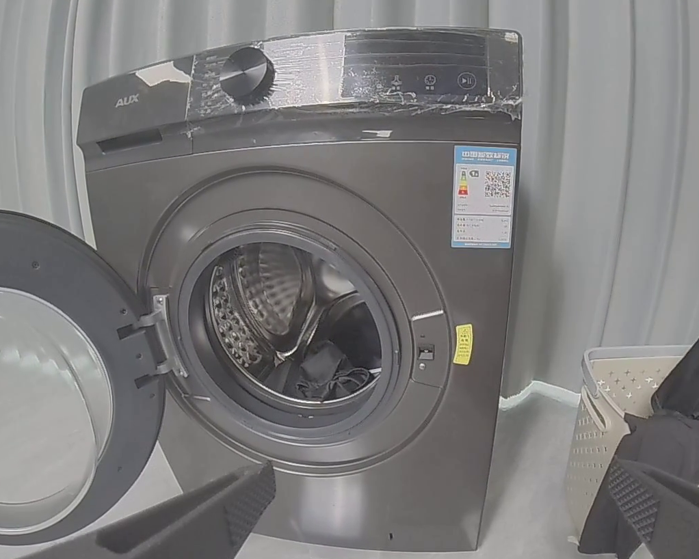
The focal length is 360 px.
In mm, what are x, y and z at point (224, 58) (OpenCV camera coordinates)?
(-156, -255, 380)

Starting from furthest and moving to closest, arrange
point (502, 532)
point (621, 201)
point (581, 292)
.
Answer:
point (581, 292)
point (621, 201)
point (502, 532)

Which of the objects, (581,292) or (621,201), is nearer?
(621,201)

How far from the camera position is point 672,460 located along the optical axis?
0.322 m

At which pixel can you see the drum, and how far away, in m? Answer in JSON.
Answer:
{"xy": [306, 340], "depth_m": 0.807}

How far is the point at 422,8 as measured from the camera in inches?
30.11

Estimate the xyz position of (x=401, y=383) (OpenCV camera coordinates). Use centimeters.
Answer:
(6.5, 13.7, 45.5)

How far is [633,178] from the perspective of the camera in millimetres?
770

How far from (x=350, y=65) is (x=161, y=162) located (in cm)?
26.5

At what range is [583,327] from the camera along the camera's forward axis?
899 millimetres

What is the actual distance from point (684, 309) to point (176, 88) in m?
1.354

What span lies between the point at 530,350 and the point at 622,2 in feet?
3.383

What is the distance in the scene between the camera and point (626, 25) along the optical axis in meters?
0.604

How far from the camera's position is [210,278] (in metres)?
0.529

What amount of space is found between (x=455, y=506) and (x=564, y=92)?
3.317 ft

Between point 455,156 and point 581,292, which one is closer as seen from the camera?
point 455,156

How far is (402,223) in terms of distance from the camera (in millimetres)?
386

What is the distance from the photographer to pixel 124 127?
423 millimetres
